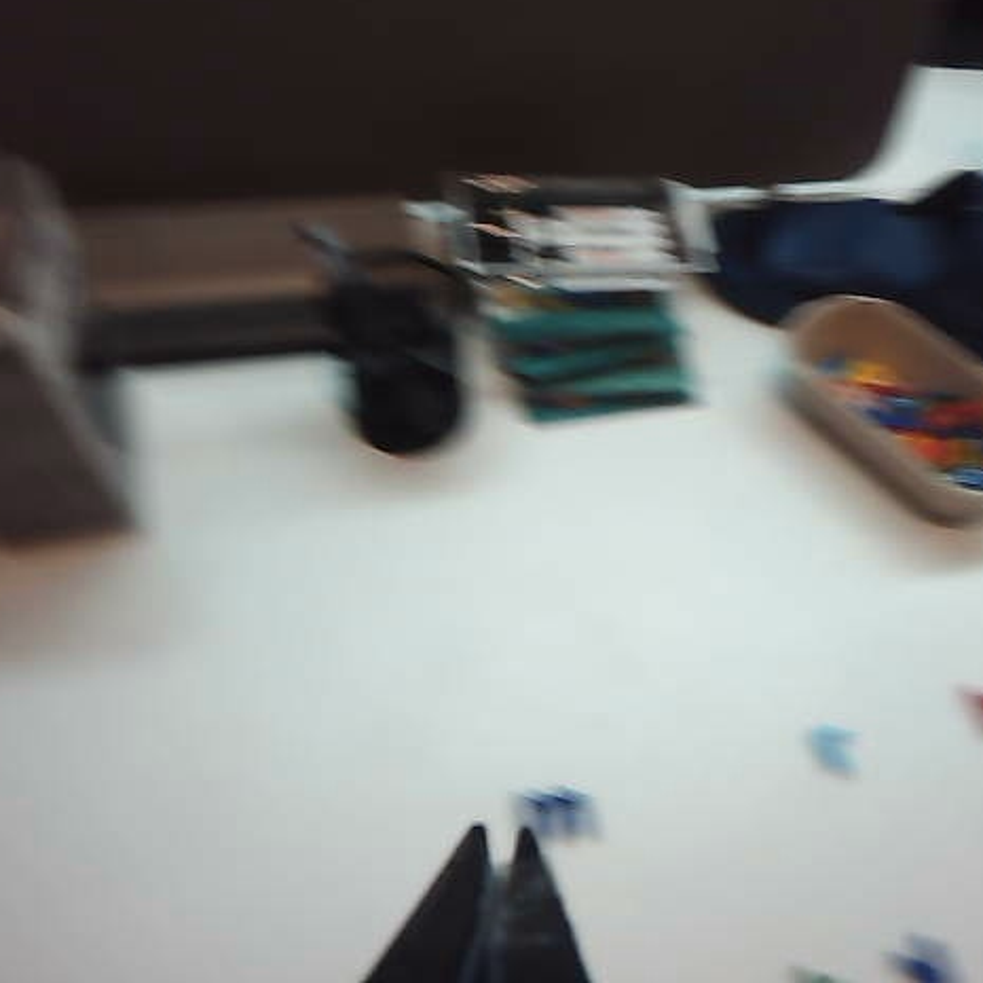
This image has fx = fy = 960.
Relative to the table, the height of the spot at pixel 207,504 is 0.0 centimetres.
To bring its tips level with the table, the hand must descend 40.6 centimetres.
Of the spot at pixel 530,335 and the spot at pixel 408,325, the spot at pixel 530,335 is lower.
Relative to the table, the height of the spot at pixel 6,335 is 17.3 centimetres.
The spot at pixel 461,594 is 0.0 centimetres above the table.
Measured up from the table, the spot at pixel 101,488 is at 5.3 centimetres.
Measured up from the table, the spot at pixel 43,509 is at 4.5 centimetres.
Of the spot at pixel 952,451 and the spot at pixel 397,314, the spot at pixel 397,314 is higher.
